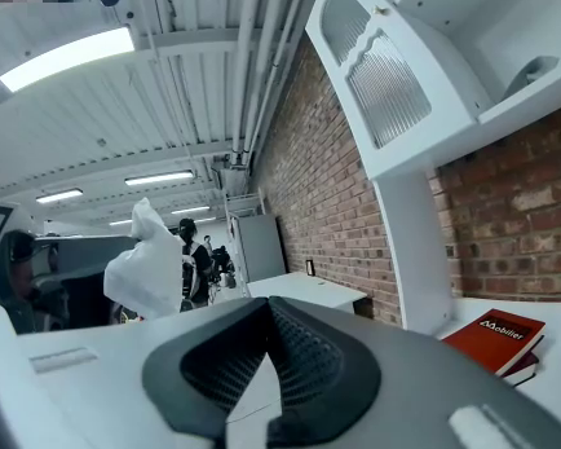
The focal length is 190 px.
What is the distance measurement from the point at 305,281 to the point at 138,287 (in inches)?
58.24

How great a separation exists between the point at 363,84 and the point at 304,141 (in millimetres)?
978

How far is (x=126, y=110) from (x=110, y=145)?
0.810m

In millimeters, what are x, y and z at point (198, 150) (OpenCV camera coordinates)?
(-1199, -1065, 2587)

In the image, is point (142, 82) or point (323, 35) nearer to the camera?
point (323, 35)

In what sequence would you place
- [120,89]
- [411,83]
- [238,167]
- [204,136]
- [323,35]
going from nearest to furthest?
[411,83]
[323,35]
[120,89]
[204,136]
[238,167]

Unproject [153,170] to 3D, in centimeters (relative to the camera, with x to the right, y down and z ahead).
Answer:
(-210.6, -86.4, 278.5)

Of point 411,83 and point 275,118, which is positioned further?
point 275,118

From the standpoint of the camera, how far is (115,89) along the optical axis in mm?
1219

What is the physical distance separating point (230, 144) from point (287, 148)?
1431mm

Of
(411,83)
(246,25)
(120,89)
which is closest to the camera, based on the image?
(411,83)

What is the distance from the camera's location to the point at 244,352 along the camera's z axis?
3.52 inches

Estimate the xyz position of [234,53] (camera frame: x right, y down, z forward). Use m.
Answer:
(-0.384, -1.473, 1.301)

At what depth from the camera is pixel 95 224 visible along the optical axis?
3.227m

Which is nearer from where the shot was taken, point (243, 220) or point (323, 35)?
point (323, 35)

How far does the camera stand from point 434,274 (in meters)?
0.473

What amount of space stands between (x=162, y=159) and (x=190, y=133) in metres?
0.603

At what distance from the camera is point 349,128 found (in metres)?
0.864

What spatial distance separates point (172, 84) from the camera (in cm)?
143.9

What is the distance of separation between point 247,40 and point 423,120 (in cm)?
129.2

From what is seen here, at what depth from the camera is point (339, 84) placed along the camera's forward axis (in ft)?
1.503

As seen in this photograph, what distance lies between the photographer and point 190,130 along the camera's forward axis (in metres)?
2.246

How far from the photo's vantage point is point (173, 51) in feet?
3.170
